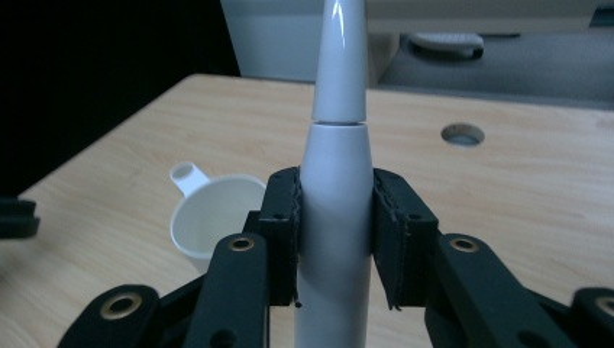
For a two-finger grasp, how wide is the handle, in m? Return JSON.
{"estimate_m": 0.023}
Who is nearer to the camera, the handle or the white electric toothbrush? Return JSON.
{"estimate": "white electric toothbrush"}
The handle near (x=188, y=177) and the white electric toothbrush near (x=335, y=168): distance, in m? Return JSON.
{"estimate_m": 0.201}
